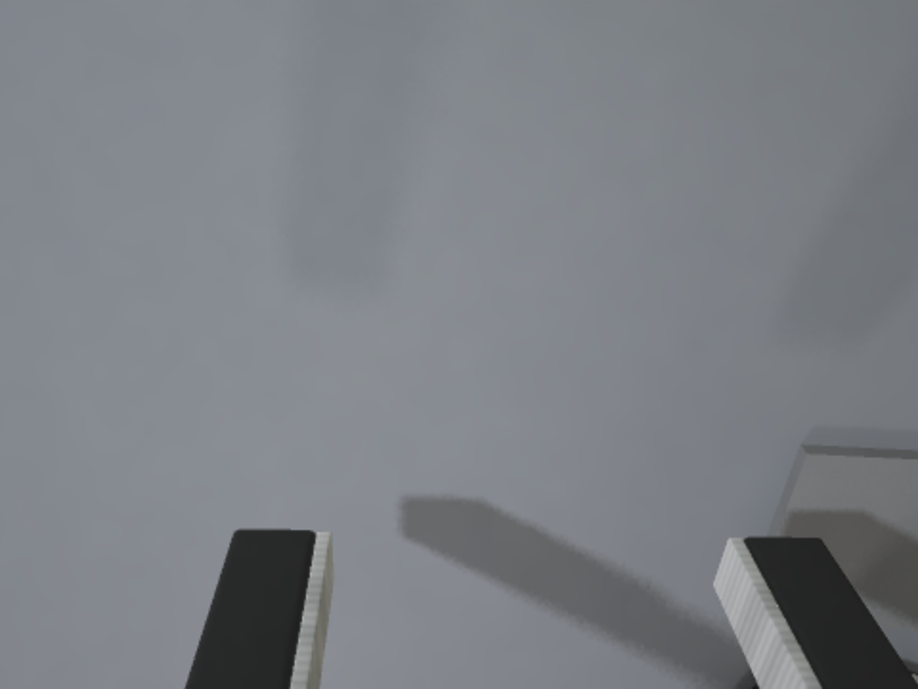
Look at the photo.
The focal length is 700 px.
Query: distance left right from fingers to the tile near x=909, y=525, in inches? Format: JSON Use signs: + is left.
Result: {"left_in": -3.1}
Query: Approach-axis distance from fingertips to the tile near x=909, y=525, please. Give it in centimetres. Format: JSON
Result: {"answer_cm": 1.8}
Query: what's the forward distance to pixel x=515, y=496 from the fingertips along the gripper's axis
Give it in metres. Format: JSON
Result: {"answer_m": 0.025}
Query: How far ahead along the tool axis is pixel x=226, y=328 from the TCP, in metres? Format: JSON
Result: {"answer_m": 0.028}
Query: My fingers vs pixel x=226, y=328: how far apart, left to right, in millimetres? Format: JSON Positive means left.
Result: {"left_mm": 53}
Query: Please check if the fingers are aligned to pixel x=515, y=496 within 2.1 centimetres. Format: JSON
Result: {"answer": true}
